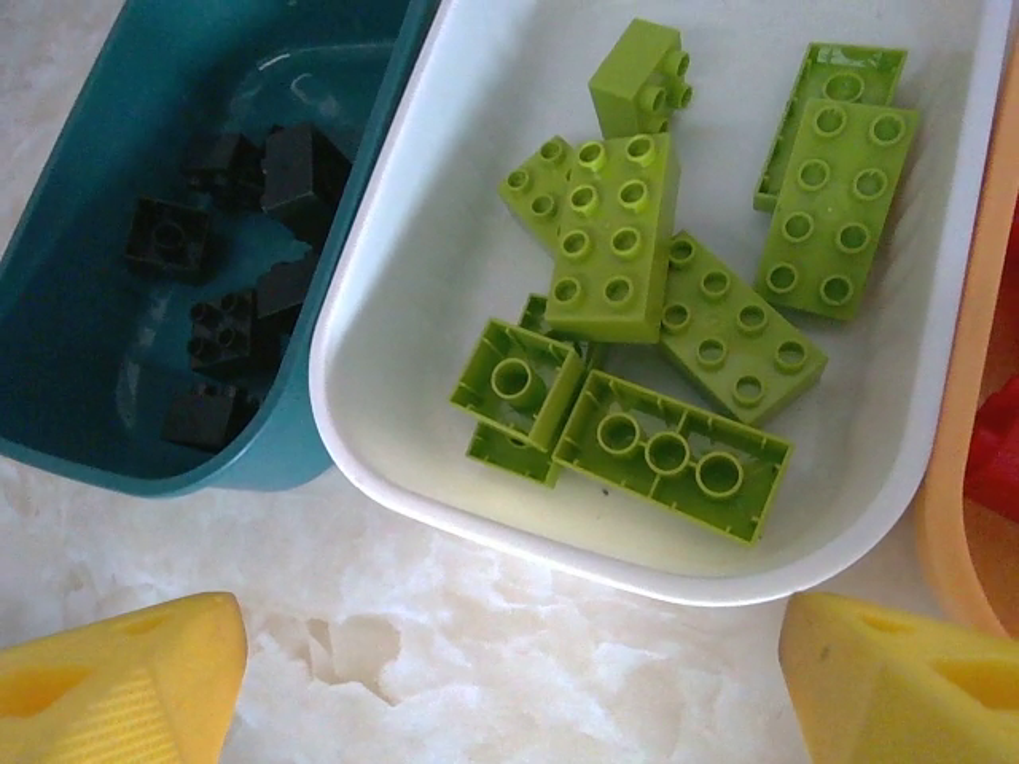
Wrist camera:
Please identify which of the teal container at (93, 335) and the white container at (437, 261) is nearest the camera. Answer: The white container
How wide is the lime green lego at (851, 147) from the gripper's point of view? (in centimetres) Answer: 3.1 cm
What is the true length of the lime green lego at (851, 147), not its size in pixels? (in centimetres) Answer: 6.4 cm
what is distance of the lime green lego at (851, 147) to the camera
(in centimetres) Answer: 18.8 cm
